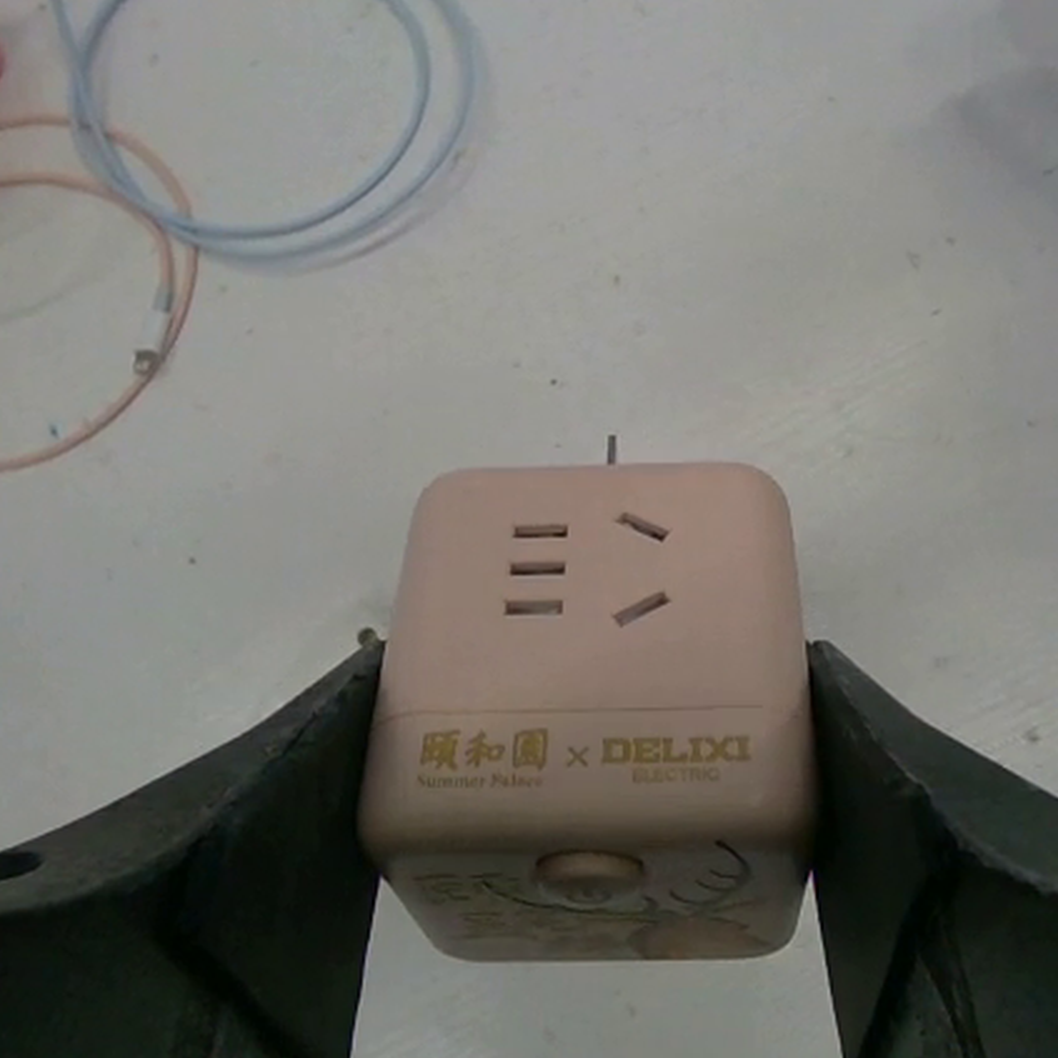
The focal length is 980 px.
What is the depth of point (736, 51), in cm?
34.4
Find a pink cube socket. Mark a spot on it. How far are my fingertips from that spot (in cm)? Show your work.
Where the fingertips would meet: pixel (604, 657), depth ≈ 14.8 cm
Pink cube socket: pixel (589, 614), depth ≈ 12.3 cm
Forward = object depth - fingertip depth = 12.3 - 14.8 = -2.5 cm
Right of the fingertips ≈ -0.1 cm
Down from the fingertips ≈ -1.0 cm
Distance = sqrt(forward^2 + right^2 + down^2) = sqrt((-2.5)^2 + (-0.1)^2 + (-1.0)^2) = 2.7 cm
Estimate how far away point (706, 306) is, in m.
0.33
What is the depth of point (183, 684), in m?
0.29
